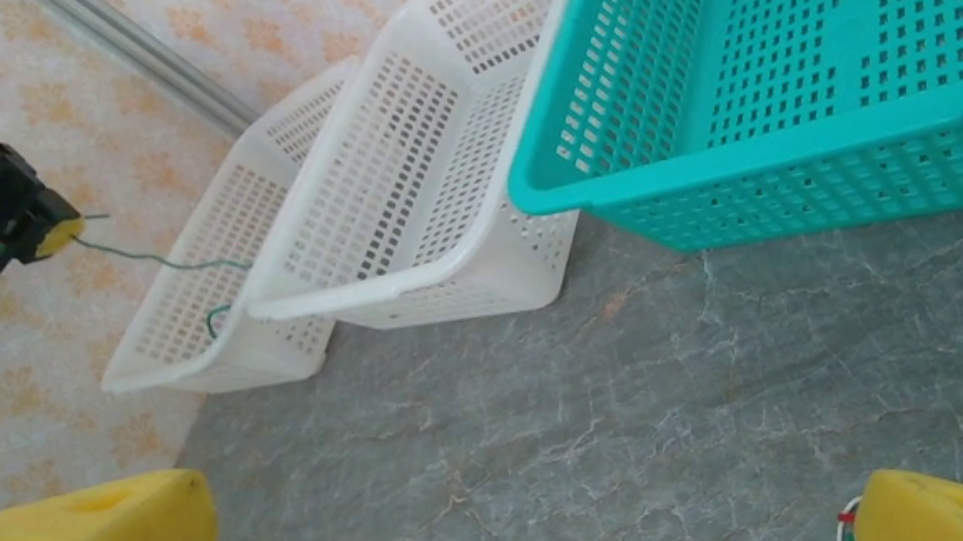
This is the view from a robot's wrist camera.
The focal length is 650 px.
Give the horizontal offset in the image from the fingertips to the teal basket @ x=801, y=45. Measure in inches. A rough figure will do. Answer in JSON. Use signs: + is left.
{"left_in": -6}
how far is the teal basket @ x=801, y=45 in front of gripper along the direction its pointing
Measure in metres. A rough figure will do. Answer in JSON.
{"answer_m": 0.35}
